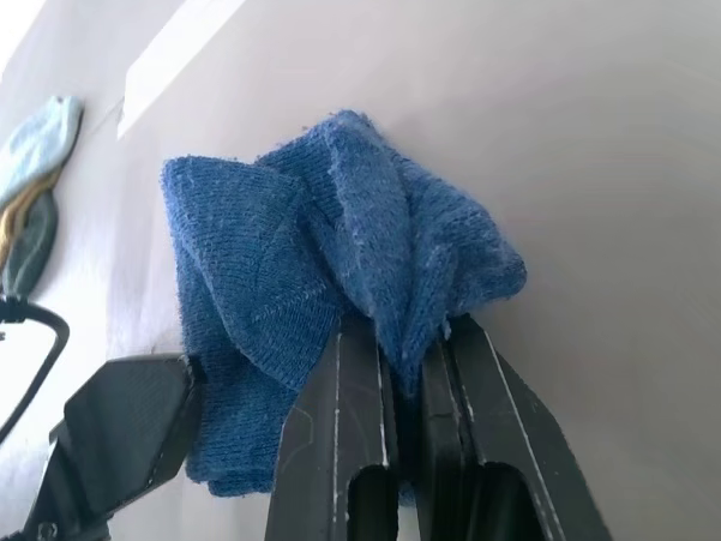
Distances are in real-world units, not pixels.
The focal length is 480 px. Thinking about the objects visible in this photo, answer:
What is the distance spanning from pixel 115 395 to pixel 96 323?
0.458 feet

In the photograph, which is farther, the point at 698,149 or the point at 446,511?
the point at 698,149

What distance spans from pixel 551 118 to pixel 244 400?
90mm

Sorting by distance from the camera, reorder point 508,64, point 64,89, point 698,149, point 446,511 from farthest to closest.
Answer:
point 64,89, point 508,64, point 698,149, point 446,511

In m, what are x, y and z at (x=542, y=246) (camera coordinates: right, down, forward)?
(0.036, -0.005, 0.094)

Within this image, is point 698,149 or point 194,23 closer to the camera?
point 698,149

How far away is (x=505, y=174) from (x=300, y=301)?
0.05 metres

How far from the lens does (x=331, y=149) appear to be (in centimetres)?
9.7

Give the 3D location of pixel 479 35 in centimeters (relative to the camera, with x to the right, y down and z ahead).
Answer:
(3.1, -6.0, 12.2)

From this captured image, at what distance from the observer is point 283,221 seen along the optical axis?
4.04 inches

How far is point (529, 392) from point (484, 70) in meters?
0.08

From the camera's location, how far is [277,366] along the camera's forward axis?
0.10 metres

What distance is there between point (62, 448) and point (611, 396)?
13.4cm

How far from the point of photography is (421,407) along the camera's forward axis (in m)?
0.07

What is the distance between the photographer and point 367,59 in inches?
5.82

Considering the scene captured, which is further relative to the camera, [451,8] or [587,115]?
[451,8]

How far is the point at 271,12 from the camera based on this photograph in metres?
0.20

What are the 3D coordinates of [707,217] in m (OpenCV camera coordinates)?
(0.058, -0.009, 0.080)

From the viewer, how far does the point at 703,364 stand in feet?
0.25

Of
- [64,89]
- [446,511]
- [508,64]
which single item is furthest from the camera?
[64,89]

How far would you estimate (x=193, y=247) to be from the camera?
3.89 inches

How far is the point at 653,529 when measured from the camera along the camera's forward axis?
0.07 meters

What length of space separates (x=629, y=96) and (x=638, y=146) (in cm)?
1.2
